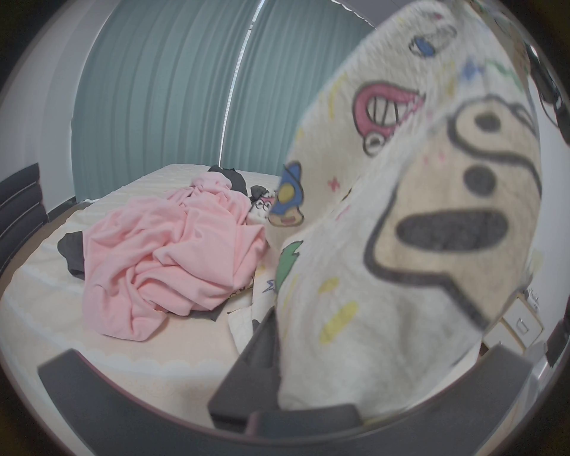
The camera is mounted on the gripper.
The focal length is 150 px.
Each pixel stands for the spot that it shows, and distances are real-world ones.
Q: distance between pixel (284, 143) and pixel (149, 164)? 51.1 in
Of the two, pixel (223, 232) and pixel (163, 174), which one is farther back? pixel (163, 174)
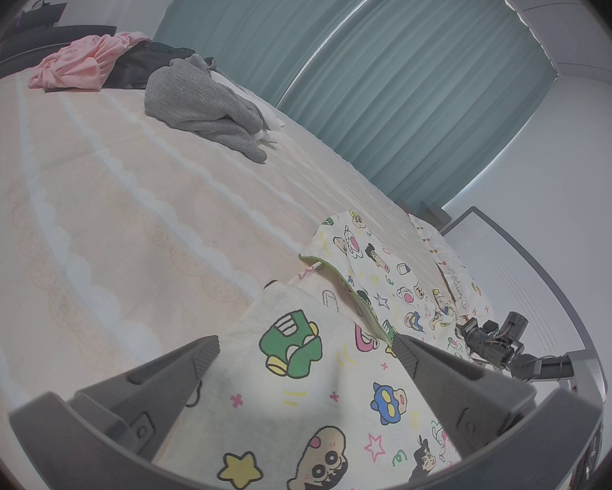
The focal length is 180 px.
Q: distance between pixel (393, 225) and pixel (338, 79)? 47.3 in
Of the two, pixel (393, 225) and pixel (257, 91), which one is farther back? pixel (257, 91)
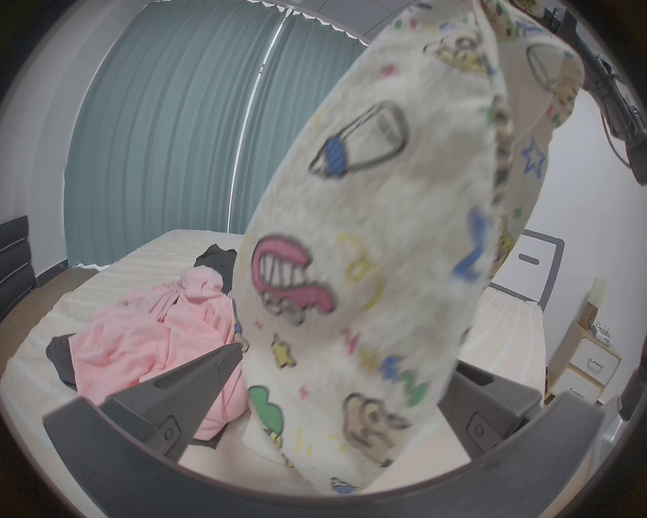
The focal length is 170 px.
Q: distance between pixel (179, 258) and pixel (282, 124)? 53.0 in
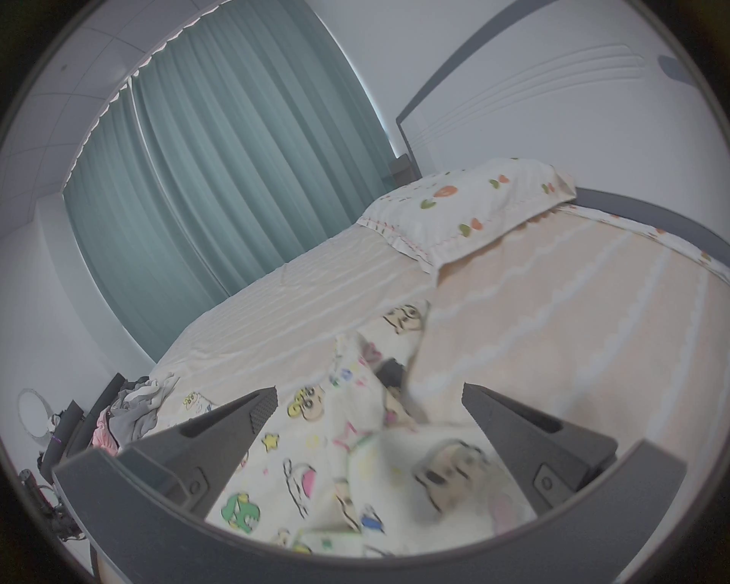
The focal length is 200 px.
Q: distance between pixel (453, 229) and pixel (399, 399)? 10.0 in
